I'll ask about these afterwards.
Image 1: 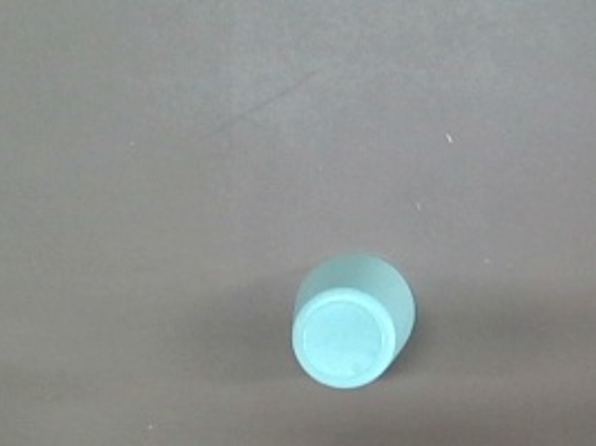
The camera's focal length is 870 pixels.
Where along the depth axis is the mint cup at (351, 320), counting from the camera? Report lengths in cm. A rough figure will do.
47
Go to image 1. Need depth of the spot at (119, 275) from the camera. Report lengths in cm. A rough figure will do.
57
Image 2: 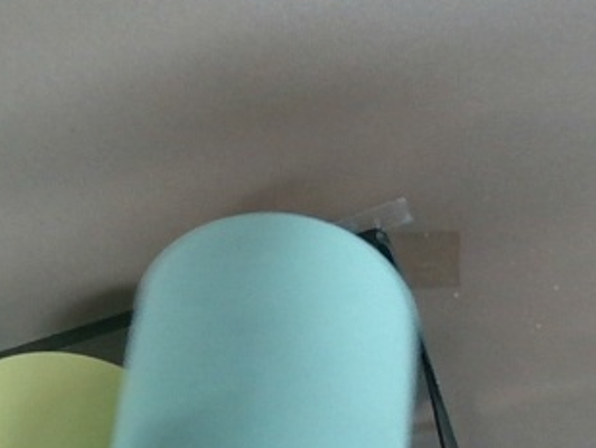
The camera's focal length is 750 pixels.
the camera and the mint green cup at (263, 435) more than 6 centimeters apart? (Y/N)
Y
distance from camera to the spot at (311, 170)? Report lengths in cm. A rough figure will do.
27
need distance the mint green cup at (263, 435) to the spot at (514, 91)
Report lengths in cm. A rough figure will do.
17
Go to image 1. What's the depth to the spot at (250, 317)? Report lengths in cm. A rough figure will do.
56
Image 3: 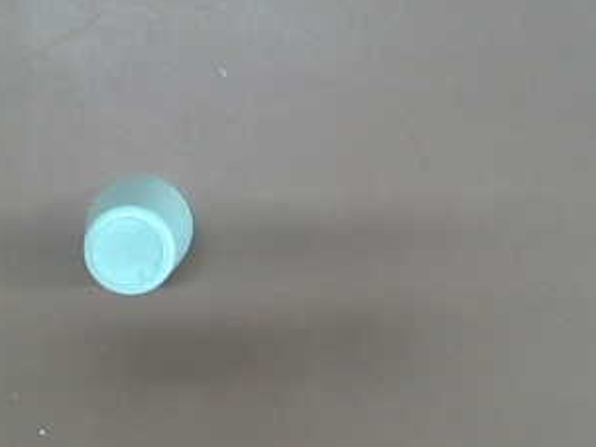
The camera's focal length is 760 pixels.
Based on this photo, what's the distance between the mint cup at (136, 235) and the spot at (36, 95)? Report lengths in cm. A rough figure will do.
14
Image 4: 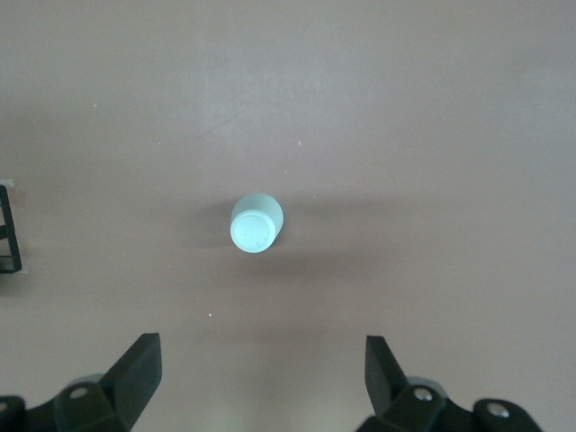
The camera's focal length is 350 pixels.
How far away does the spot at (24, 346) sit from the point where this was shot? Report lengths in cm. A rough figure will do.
55
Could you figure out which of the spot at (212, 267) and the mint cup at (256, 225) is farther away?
spot at (212, 267)
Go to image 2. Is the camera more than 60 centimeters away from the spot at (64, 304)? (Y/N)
N
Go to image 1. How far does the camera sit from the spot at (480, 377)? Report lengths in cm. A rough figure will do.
54
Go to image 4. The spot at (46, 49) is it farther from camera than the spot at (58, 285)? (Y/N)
N
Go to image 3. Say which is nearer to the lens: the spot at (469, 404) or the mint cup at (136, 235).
mint cup at (136, 235)
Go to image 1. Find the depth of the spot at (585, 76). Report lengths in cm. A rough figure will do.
52
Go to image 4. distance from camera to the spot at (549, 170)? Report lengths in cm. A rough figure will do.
51
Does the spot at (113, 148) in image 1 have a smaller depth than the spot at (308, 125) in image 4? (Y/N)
N
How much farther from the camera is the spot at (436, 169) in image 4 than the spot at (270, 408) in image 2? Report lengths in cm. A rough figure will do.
36
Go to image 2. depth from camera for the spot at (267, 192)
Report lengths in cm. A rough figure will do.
28
